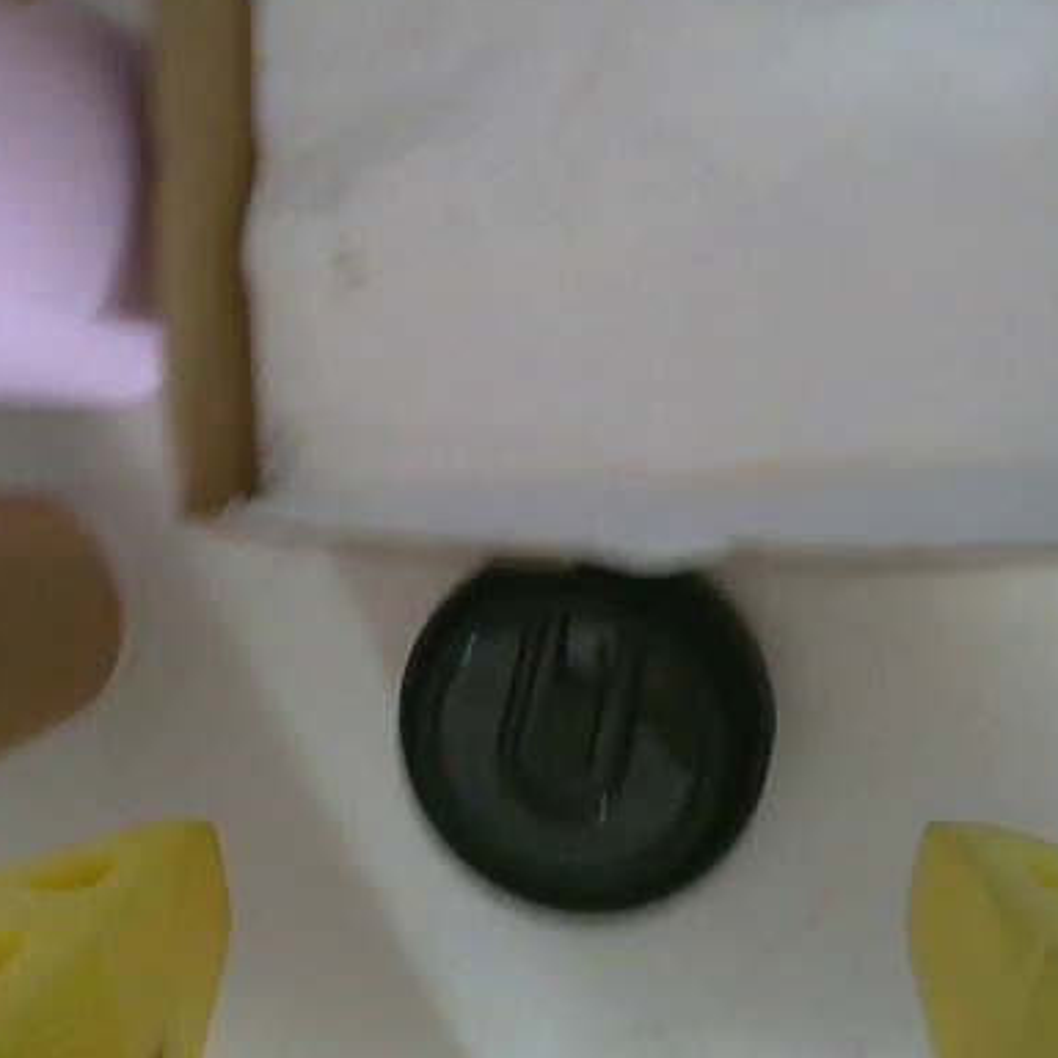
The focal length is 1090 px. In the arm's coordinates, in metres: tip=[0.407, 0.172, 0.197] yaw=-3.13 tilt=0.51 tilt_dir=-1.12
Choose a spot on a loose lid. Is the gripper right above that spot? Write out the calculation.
Loose lid: pixel (588, 728)
Going straight down, the gripper lands at: (722, 639)
Error right in the image: about -0.028 m
Error up in the image: about -0.020 m
Image right, in the arm's axes = (cos(yaw), sin(yaw)) = (cos(-3.13), sin(-3.13)) = (-1.000, -0.012)
Image up, in the arm's axes = (-sin(yaw), cos(yaw)) = (0.012, -1.000)
Move = error right * image right + error up * image up = -0.028 * (-1.000, -0.012) + (-0.020) * (0.012, -1.000) = (0.028, 0.020) m
Target = tip + move = (0.407, 0.172) + (0.028, 0.020) = (0.435, 0.192) m
Distance to move = sqrt(0.028^2 + 0.020^2) = 0.034 m
Lined up (within 0.02 m)? 0.034 >= 0.02, so no
